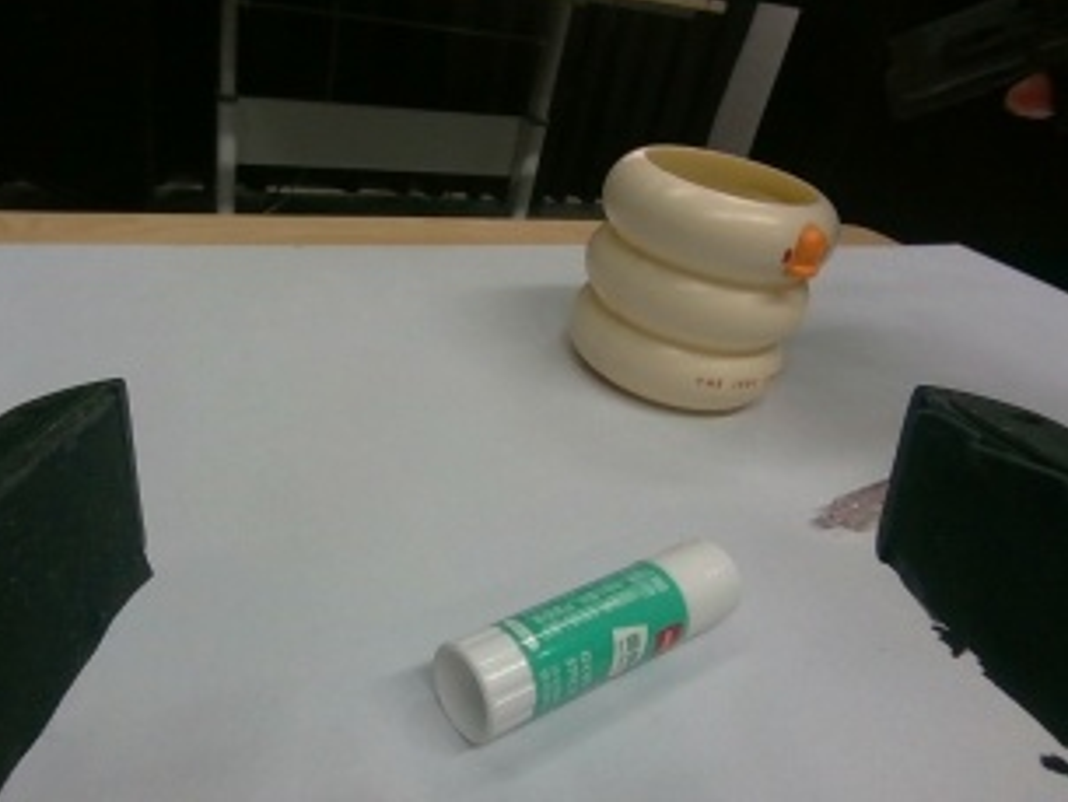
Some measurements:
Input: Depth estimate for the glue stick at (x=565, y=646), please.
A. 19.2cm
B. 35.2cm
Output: A
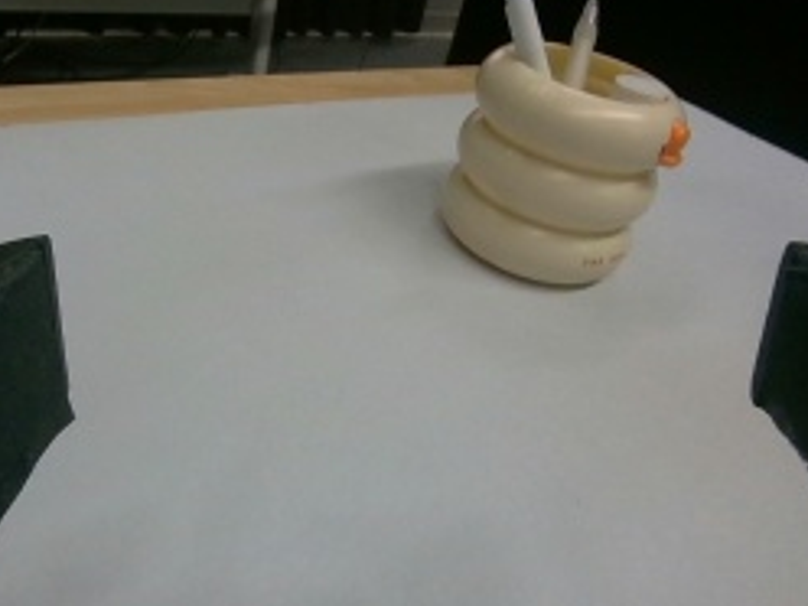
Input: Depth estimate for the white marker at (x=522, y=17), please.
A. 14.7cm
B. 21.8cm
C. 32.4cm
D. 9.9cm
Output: C
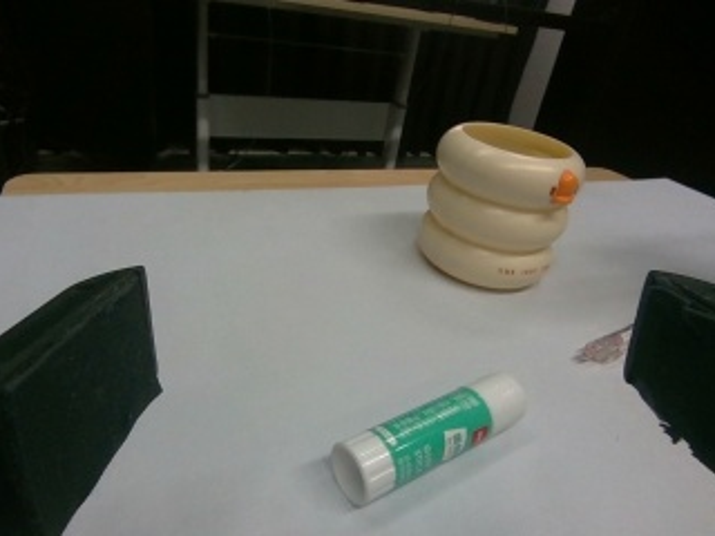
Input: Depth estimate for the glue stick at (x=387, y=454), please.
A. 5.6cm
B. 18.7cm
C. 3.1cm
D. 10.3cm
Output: B
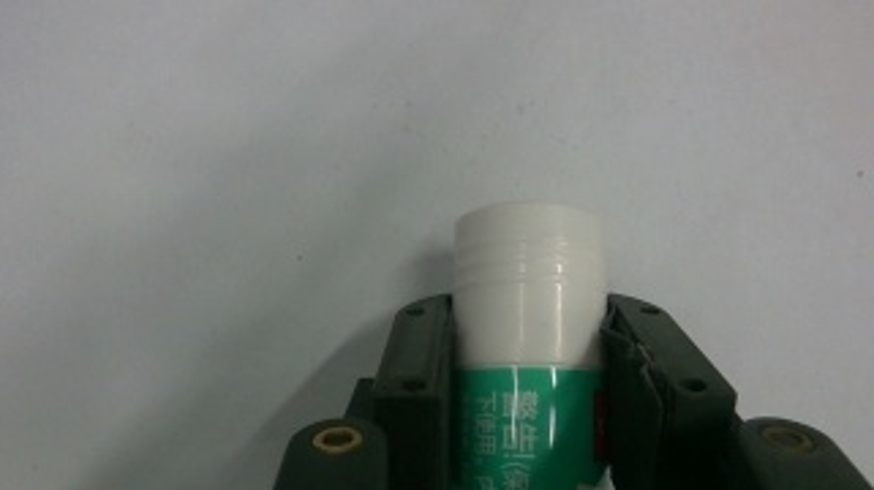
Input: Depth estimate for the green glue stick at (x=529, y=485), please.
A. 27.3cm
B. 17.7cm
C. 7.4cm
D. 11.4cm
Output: C
